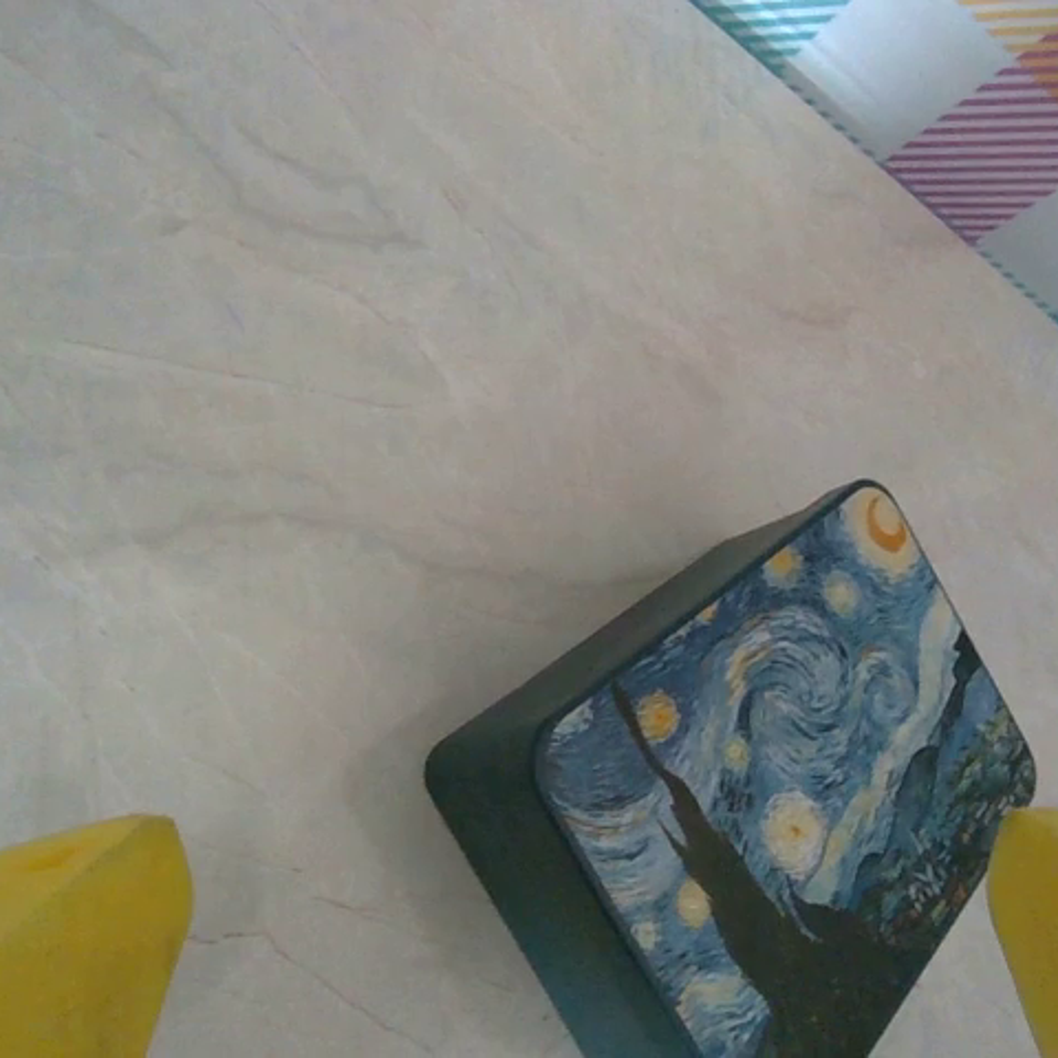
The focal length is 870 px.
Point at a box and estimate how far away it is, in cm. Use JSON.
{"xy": [770, 794], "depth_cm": 23.9}
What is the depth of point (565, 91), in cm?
38.2
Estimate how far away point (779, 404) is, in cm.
40.1
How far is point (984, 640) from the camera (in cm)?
43.6
